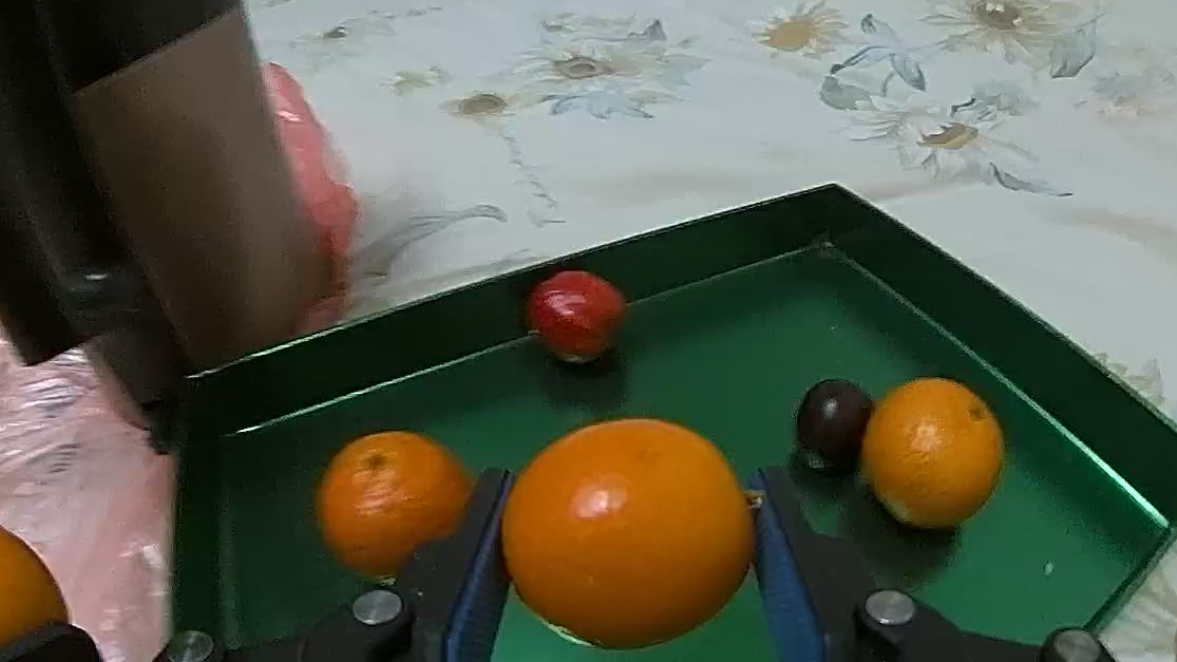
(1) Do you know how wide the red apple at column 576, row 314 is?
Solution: 3.4 centimeters
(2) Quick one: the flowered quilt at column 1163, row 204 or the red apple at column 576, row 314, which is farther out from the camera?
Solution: The flowered quilt
